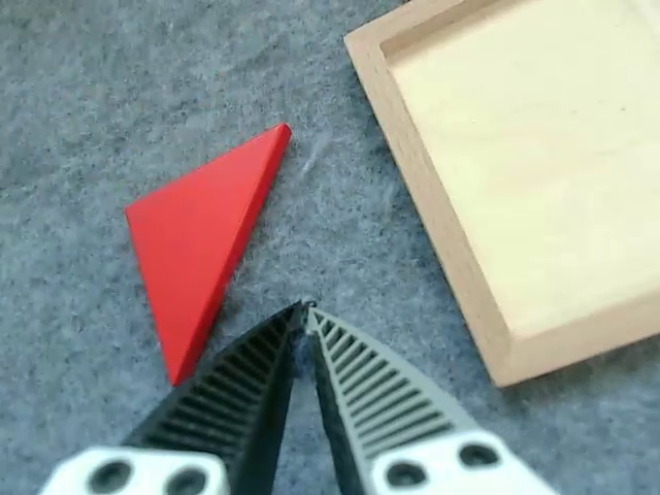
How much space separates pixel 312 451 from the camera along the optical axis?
0.143 meters

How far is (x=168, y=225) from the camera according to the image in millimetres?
161

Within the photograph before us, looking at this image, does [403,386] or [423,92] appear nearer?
[403,386]

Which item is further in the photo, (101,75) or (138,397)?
(101,75)

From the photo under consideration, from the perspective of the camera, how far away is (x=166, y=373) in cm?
16.0

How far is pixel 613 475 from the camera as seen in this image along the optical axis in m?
0.121

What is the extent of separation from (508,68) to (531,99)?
1.3cm

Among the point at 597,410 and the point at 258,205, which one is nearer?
the point at 597,410

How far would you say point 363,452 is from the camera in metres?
0.079

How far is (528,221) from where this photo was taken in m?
0.136

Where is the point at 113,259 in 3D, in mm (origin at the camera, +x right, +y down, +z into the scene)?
(-81, 4, 175)

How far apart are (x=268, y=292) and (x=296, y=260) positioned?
14 millimetres

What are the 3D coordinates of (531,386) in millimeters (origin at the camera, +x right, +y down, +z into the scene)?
(56, 38, 130)

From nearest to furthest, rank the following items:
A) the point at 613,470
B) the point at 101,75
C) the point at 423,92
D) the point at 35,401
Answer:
the point at 613,470 → the point at 423,92 → the point at 35,401 → the point at 101,75

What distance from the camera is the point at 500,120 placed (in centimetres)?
14.4

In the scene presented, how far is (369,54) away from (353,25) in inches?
0.83

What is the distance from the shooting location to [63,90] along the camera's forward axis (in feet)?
0.651

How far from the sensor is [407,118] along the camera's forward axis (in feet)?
0.481

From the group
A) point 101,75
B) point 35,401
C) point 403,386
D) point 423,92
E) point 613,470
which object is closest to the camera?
point 403,386

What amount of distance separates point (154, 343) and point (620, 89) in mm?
168

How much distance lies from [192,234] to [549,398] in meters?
0.120

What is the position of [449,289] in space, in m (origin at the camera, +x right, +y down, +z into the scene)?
(0.036, 0.012, 0.141)

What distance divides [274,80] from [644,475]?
166 mm
